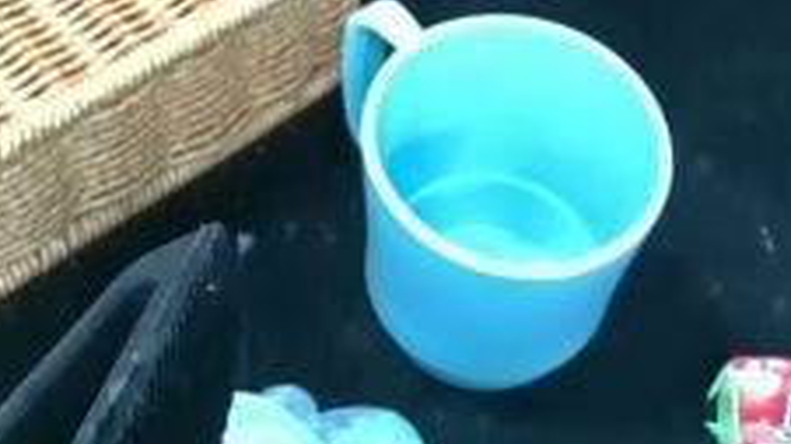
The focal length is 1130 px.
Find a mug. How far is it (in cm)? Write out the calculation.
Location: (505, 120)
Edges: (505, 15), (505, 386)
Apparent size = 386 - 15 = 371 px
Actual size ≈ 10.6 cm
Distance = focal length * actual size / apparent size = 1130 * 10.6 / 371 = 32.3 cm
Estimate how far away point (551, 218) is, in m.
0.356
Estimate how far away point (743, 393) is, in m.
0.347
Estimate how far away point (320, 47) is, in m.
0.371
